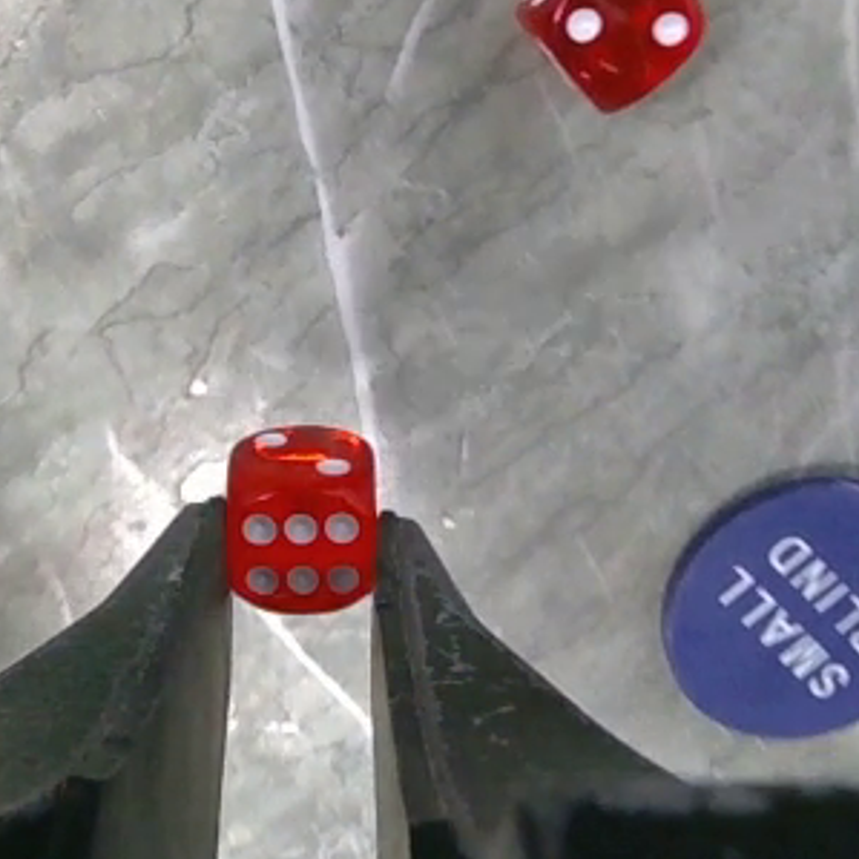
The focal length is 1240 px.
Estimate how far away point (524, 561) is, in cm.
19.7
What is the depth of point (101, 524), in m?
0.19
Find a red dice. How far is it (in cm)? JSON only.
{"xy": [300, 469], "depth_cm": 14.0}
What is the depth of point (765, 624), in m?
0.20
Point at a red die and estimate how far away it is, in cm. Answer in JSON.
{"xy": [604, 10], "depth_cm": 15.0}
